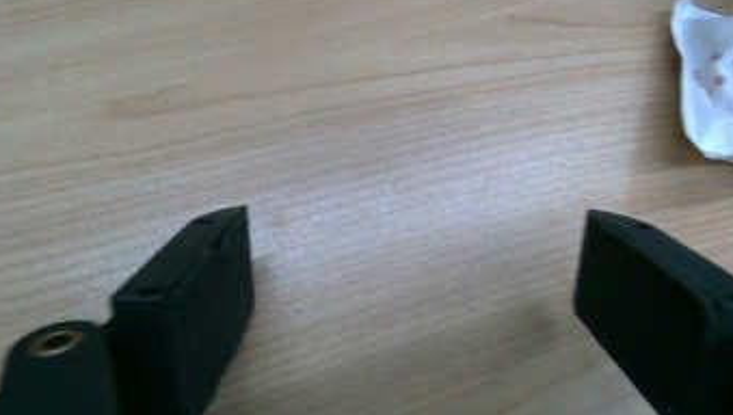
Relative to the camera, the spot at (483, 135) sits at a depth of 12.5 cm.
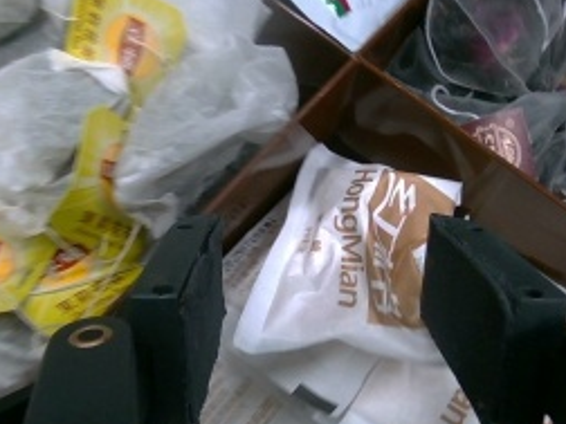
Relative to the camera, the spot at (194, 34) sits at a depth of 12.2 cm.
